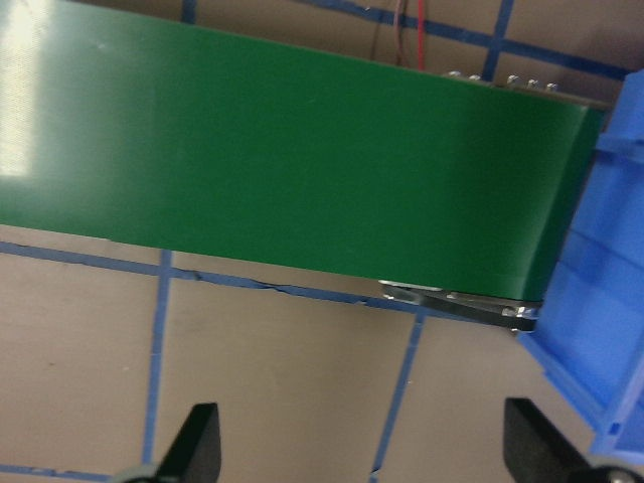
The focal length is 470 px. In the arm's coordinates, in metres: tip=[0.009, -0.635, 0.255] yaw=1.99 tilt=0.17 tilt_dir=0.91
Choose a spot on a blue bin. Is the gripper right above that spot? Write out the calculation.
Blue bin: pixel (587, 341)
Where the gripper would land: (319, 255)
Offset right in the picture ~ 0.215 m
Offset up in the picture ~ -0.084 m
Picture right, in the arm's axes = (cos(yaw), sin(yaw)) = (cos(1.99), sin(1.99)) = (-0.407, 0.913)
Picture up, in the arm's axes = (-sin(yaw), cos(yaw)) = (-0.913, -0.407)
Move = offset right * picture right + offset up * picture up = 0.215 * (-0.407, 0.913) + (-0.084) * (-0.913, -0.407) = (-0.011, 0.230) m
Target = tip + move = (0.009, -0.635) + (-0.011, 0.230) = (-0.002, -0.405) m
Distance to move = sqrt((-0.011)**2 + 0.230**2) = 0.230 m
Lined up (within 0.02 m)? 0.230 >= 0.02, so no
